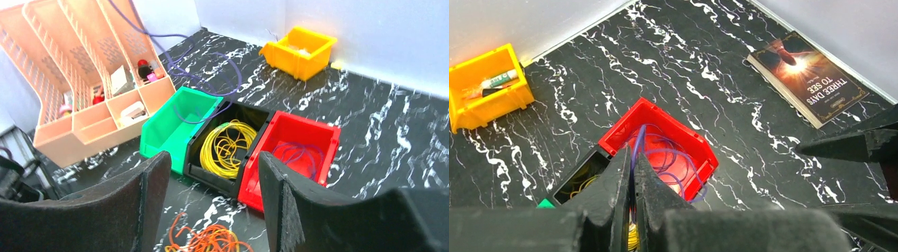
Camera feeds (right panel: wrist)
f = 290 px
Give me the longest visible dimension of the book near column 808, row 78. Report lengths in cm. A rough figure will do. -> I'd guess 21 cm.
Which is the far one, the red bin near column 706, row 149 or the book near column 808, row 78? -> The book, it's more distant.
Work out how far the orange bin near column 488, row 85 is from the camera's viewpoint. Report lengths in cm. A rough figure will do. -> It's 64 cm away.
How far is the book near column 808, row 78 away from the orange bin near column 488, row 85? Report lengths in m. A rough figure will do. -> Just about 0.69 m.
